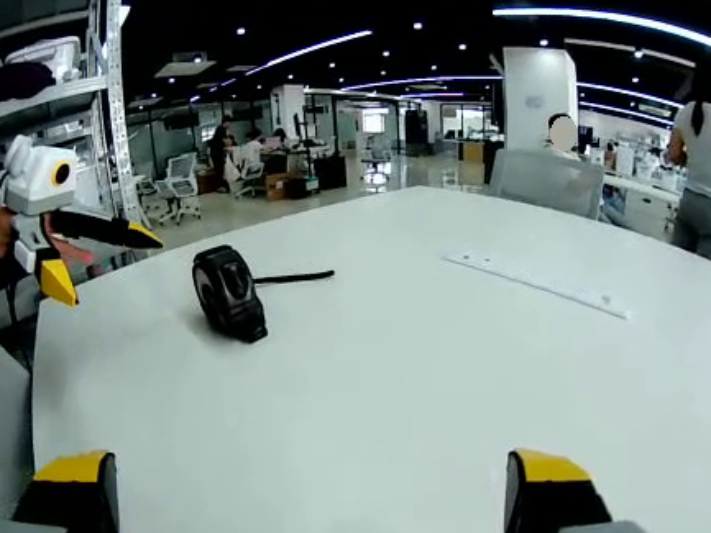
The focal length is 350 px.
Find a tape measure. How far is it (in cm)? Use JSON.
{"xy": [229, 291], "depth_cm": 34.2}
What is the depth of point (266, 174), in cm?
499.6
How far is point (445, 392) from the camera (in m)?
0.262
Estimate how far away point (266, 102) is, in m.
5.724
